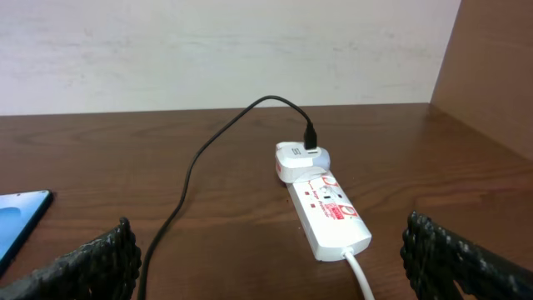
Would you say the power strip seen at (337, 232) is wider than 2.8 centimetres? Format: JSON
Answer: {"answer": true}
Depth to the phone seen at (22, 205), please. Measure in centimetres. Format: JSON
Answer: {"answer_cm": 32.5}
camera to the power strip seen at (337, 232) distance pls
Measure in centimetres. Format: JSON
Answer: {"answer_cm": 28.7}
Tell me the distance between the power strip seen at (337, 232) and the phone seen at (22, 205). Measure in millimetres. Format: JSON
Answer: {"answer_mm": 374}
